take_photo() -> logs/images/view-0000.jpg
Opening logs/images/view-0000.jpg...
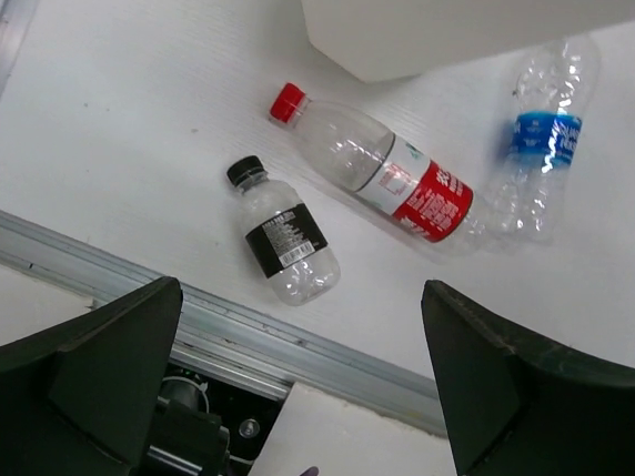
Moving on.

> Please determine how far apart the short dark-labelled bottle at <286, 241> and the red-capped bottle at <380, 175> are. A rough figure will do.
95mm
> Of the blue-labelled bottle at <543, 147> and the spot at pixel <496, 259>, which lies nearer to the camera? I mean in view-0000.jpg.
the blue-labelled bottle at <543, 147>
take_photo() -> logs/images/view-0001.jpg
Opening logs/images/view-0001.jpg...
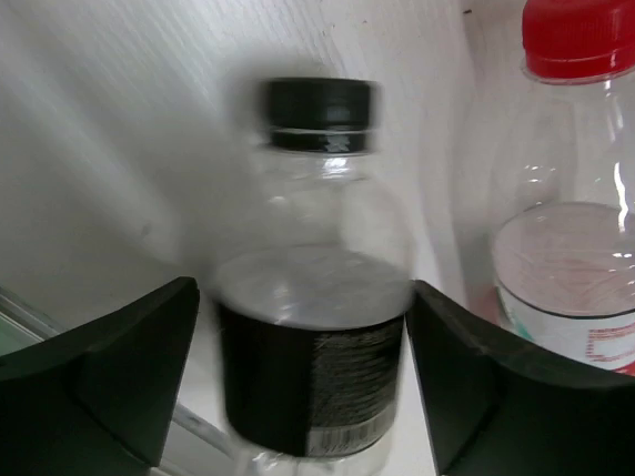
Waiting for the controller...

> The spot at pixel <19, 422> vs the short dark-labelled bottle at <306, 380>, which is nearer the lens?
the spot at pixel <19, 422>
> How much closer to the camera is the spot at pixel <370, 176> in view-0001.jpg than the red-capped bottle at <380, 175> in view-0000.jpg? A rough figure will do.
205mm
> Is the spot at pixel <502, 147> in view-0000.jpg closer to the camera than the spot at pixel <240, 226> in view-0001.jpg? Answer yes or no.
no
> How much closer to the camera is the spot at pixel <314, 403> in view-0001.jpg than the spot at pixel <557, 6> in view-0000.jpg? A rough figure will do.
57mm
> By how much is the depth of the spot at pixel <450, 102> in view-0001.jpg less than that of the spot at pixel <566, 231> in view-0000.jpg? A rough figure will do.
317mm
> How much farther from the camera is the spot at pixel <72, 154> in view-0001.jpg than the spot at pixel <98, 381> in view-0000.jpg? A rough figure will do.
28mm
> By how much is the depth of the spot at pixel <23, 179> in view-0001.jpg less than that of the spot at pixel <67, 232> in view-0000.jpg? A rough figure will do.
264mm
